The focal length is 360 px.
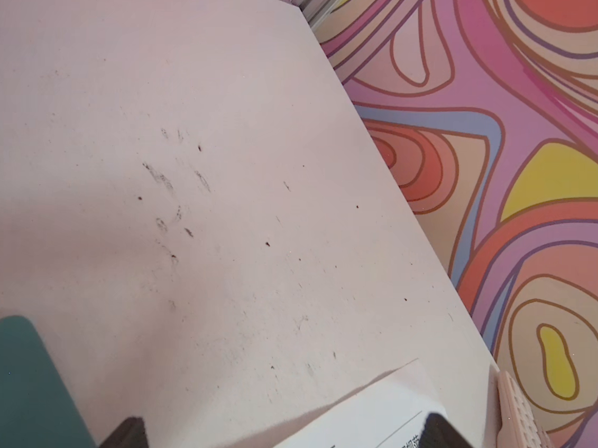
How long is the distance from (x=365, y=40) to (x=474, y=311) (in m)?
0.360

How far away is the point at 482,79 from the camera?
0.417 meters

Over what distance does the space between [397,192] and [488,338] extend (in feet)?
0.775

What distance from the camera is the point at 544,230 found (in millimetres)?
422

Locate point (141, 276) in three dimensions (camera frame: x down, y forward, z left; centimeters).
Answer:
(2.1, 14.8, 6.8)

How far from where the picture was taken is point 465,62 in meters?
0.421

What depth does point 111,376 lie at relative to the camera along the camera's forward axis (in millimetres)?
124

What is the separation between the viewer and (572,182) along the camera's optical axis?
0.398 metres

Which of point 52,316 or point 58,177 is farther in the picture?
point 58,177

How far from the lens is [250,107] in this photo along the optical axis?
0.265 m

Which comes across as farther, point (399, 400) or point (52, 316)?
point (399, 400)

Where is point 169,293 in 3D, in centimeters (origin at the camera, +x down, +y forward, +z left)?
(2.9, 15.5, 5.8)

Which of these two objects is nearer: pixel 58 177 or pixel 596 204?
pixel 58 177

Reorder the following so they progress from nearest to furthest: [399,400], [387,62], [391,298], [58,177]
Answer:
[58,177] → [399,400] → [391,298] → [387,62]

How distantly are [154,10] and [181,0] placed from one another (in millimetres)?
34

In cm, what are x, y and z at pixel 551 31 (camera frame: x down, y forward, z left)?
(-17.9, 37.8, -25.0)

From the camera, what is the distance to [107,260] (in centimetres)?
14.0

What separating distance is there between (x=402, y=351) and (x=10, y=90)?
11.15 inches

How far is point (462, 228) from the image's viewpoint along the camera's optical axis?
18.38 inches

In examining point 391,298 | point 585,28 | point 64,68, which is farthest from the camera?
point 585,28

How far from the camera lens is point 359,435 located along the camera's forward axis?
0.673 feet

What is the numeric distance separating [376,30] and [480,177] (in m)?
0.213

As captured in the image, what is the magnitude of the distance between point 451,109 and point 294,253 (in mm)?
312
